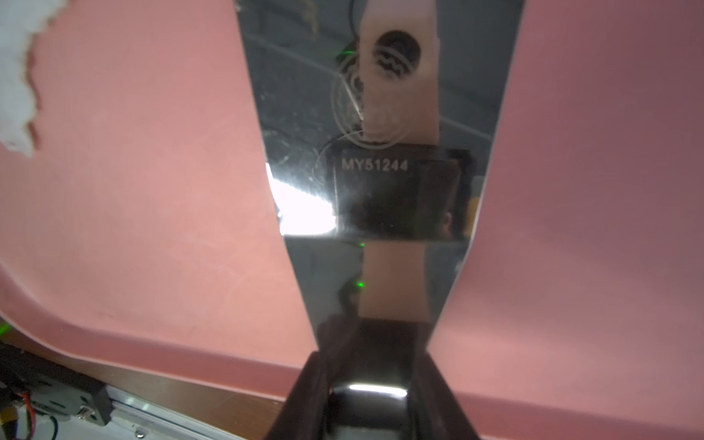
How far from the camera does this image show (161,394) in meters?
0.196

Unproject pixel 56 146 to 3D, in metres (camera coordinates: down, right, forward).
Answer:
(-0.025, -0.109, 0.095)

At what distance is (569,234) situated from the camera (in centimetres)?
8.4

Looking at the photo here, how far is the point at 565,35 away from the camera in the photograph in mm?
60

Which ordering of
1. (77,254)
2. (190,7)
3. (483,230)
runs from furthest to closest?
(77,254)
(483,230)
(190,7)

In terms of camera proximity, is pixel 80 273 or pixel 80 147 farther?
pixel 80 273

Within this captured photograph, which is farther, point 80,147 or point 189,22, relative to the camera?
point 80,147

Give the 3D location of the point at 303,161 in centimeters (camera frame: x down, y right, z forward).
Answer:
(-1.5, -1.3, 7.1)

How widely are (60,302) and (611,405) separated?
0.287 m

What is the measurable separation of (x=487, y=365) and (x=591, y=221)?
0.073 meters

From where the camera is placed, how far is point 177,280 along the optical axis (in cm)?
12.1

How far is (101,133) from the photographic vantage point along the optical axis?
0.293ft

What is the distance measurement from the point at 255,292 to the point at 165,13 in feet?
0.313

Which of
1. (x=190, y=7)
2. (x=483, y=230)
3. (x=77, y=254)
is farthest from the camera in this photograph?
(x=77, y=254)

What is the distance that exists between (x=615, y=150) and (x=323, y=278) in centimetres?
8.6

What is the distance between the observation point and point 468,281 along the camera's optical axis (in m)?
0.099

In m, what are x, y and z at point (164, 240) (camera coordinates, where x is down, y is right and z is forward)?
(0.008, -0.079, 0.109)

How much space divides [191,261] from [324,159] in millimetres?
82

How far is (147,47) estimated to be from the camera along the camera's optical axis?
0.241 ft

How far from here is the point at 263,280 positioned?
11.3 cm

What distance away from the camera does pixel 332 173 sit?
0.071 metres

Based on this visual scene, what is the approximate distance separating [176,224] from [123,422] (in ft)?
0.832
